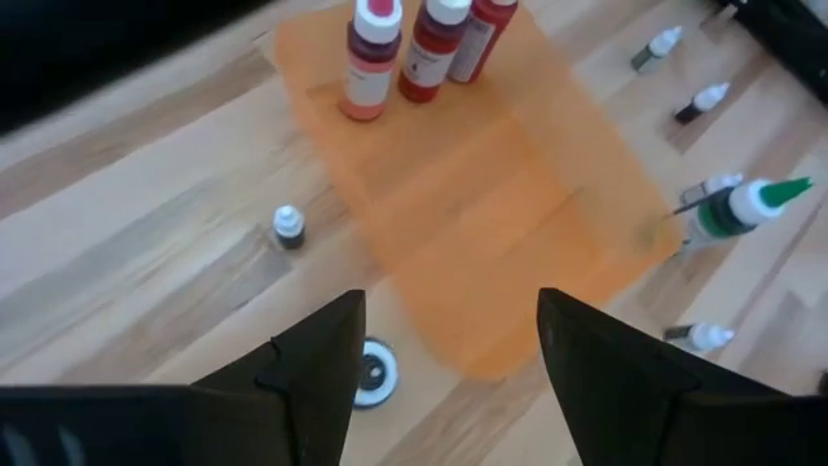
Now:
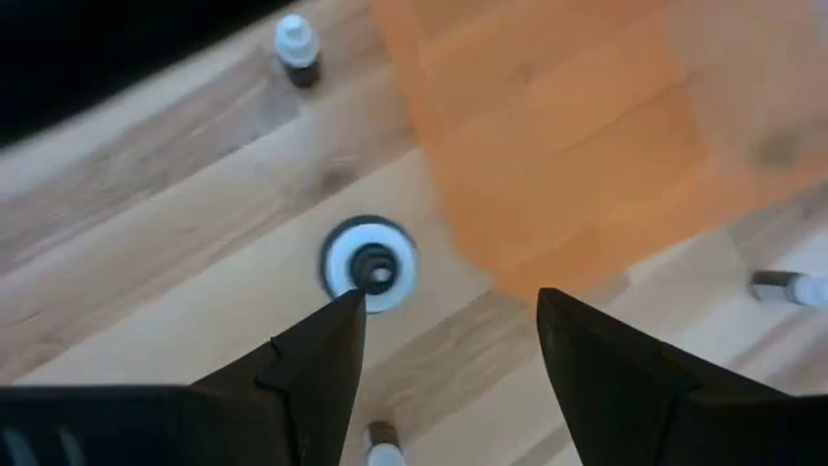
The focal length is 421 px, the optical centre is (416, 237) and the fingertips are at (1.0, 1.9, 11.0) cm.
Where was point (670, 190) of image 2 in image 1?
[583, 278]
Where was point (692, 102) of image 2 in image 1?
[581, 210]
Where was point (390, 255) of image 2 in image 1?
[377, 360]
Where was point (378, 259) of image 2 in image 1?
[370, 363]
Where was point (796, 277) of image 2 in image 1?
[690, 328]
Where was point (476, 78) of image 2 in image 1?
[419, 218]
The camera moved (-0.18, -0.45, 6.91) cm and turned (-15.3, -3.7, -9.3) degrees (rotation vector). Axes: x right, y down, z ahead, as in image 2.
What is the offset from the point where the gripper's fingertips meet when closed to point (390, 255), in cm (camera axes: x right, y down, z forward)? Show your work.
In image 1: (377, 360)
Lens distortion: small
Without the rotation = (377, 360) rotated by (15.3, 3.7, 9.3) degrees = (396, 239)
Parallax in y = 239 - 255 = -16 px
Pixels from centre = 239 - 237 = 2 px
Depth = (focal length · move down - pixels from centre · move ahead) / parallax = (421 · (-0.45) - 2 · 6.91) / (-16) = (-189.45 - 13.82) / (-16) = -203.27 / (-16) = 12.7 cm
Right of the camera = (x - centre x) · depth / focal length = (390 - 416) · 12.7 / 421 = -0.8 cm
Down from the camera = (y - centre y) · depth / focal length = (255 - 237) · 12.7 / 421 = 0.5 cm
Offset = (right, down, depth) - fingertips = (-0.8, 0.5, 12.7) - (1.0, 1.9, 11.0) = (-1.8, -1.4, 1.7) cm
Is that point where the fingertips would close? no
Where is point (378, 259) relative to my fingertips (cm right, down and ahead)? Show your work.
In image 1: (370, 363)
Lens distortion: small
Without the rotation = (370, 363) rotated by (15.3, 3.7, 9.3) degrees = (389, 241)
Parallax in y = 241 - 259 = -18 px
Pixels from centre = 241 - 237 = 4 px
Depth = (focal length · move down - pixels from centre · move ahead) / parallax = (421 · (-0.45) - 4 · 6.91) / (-18) = (-189.45 - 27.64) / (-18) = -217.09 / (-18) = 12.1 cm
Right of the camera = (x - centre x) · depth / focal length = (378 - 416) · 12.1 / 421 = -1.1 cm
Down from the camera = (y - centre y) · depth / focal length = (259 - 237) · 12.1 / 421 = 0.6 cm
Offset = (right, down, depth) - fingertips = (-1.1, 0.6, 12.1) - (1.0, 1.9, 11.0) = (-2.1, -1.3, 1.1) cm
Is that point where the fingertips would close? maybe
